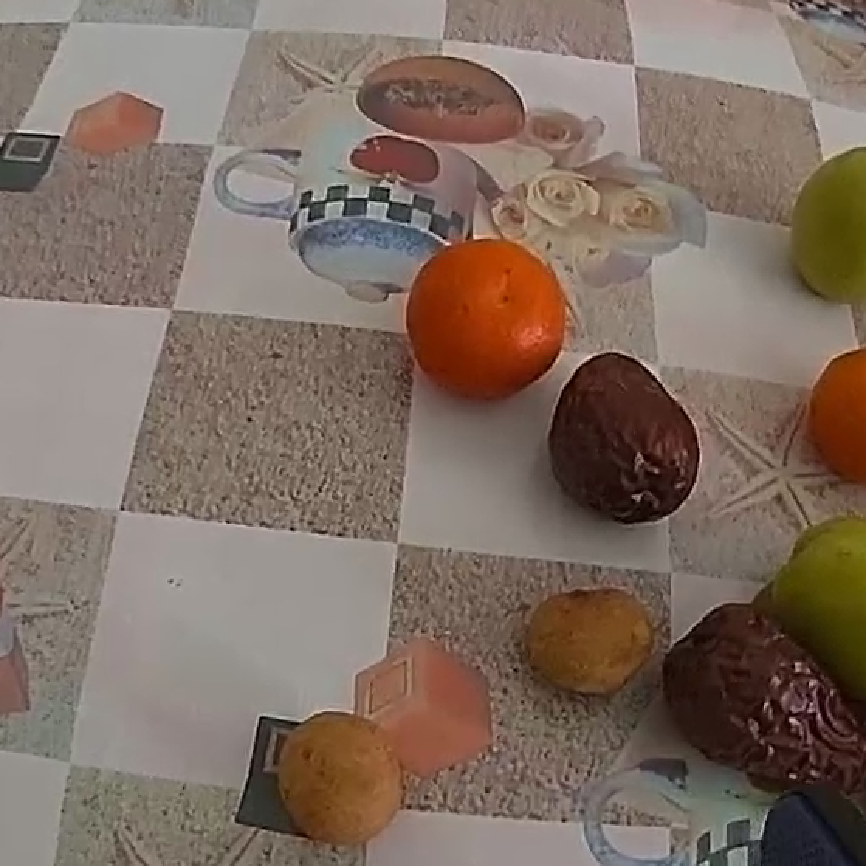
If this photo were mirrored left-to-right, would the green fruit seen at (863, 205) then appear to the right of the orange seen at (484, 316)?
No
Splitting the image down the middle, would the left piece hold less or more of the green fruit seen at (863, 205) than the right piece?
Less
